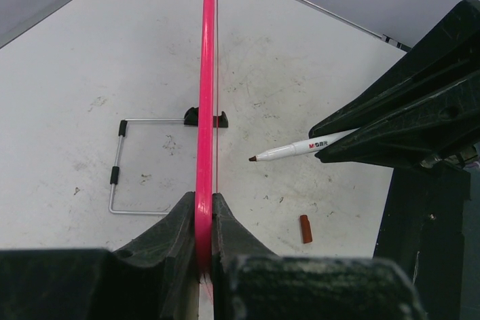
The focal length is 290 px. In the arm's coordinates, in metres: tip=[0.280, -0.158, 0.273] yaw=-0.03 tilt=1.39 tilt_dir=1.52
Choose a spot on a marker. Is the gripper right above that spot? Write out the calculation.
Marker: at (313, 145)
Going straight down, the gripper lands at: (179, 276)
Offset right in the picture ≈ 0.075 m
Offset up in the picture ≈ 0.052 m
Picture right, in the arm's axes = (cos(yaw), sin(yaw)) = (cos(-0.03), sin(-0.03)) = (1.000, -0.030)
Picture up, in the arm's axes = (-sin(yaw), cos(yaw)) = (0.030, 1.000)
Move = offset right * picture right + offset up * picture up = 0.075 * (1.000, -0.030) + 0.052 * (0.030, 1.000) = (0.077, 0.050) m
New position = tip + move = (0.280, -0.158) + (0.077, 0.050) = (0.357, -0.108) m
Length of the move = sqrt(0.077^2 + 0.050^2) = 0.092 m
Lined up (within 0.02 m)? 0.092 >= 0.02, so no
